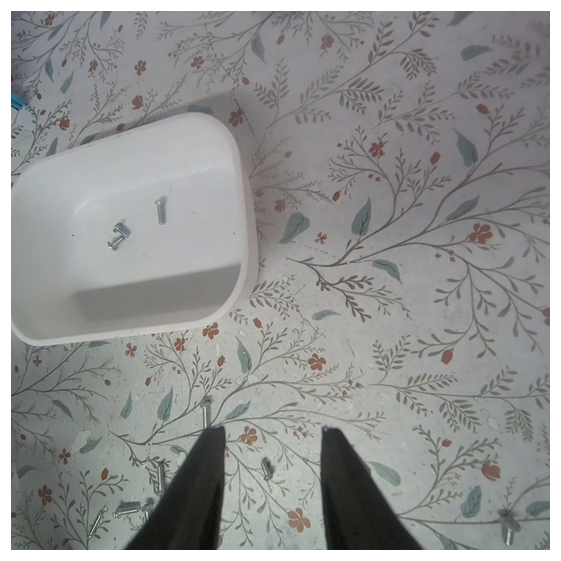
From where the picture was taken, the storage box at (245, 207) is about 22.6 cm away.
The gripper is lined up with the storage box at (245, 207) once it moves 2.1 cm to the left and 2.9 cm up.
